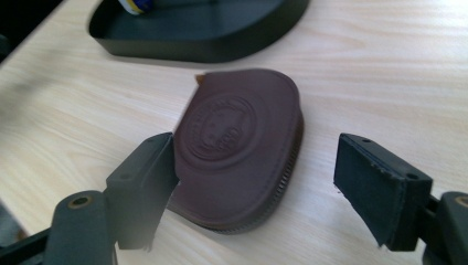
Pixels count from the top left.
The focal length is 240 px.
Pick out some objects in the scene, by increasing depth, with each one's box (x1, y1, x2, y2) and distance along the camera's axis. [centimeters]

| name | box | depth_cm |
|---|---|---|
| brown leather zipper pouch | [169, 70, 304, 233] | 14.4 |
| black tray | [88, 0, 309, 63] | 25.9 |

